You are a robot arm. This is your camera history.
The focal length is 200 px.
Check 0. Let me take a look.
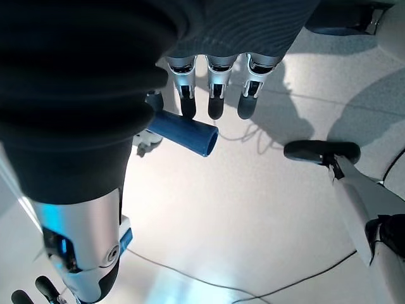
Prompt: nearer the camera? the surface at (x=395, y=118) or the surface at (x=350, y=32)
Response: the surface at (x=350, y=32)

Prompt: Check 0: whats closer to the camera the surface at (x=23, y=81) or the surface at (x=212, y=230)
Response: the surface at (x=23, y=81)

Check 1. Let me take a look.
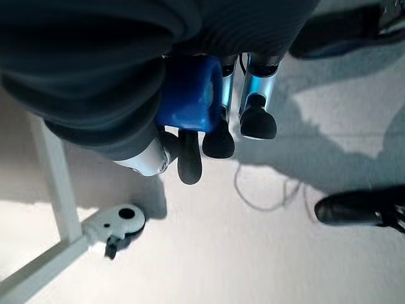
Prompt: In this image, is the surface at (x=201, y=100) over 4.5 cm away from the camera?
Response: yes

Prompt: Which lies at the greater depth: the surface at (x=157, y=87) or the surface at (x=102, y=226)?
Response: the surface at (x=102, y=226)

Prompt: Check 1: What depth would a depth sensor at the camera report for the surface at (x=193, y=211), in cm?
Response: 51.3 cm

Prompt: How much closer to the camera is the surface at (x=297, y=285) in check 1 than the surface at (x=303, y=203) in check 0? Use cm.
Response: 22.6 cm

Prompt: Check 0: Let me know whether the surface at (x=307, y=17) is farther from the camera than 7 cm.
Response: yes

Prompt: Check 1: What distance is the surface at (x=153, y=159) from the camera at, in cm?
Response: 9.9 cm

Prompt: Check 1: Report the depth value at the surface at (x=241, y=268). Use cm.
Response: 51.4 cm

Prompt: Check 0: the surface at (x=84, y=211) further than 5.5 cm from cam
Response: yes

